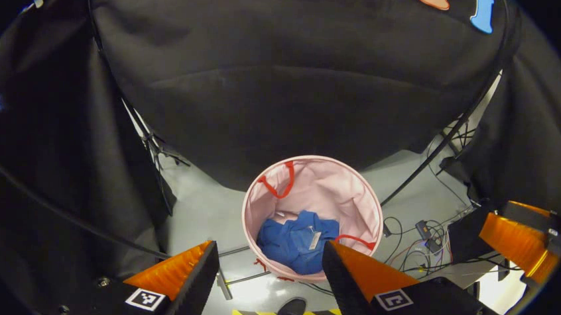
Pick the nearer of the point at column 207, row 226 and the point at column 107, row 178. point at column 107, row 178
the depth at the point at column 197, row 63, in centimetres? Number only. 51.4
Straight-line distance, the point at column 225, row 45 to the point at column 197, row 63, in centimetres? Number only. 9.9
Tell me which of the point at column 387, row 63 and the point at column 225, row 45 sits nearer to the lens. point at column 225, row 45
Roughly how far is the point at column 371, row 34 from the point at column 178, row 314 in the actual scene, in centimetres? Number only. 70.7
Which one is farther, camera-wise: the point at column 371, row 34 or the point at column 178, row 314? point at column 371, row 34
